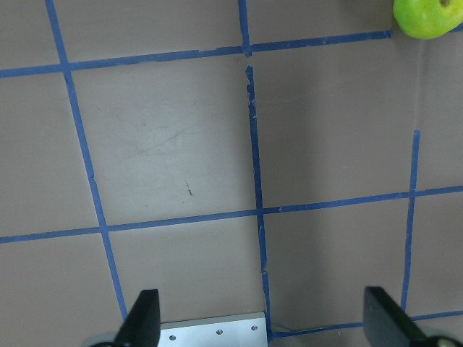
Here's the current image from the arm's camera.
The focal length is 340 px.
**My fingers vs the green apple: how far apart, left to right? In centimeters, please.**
right 20.7 cm

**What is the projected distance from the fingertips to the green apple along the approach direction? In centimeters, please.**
25.3 cm

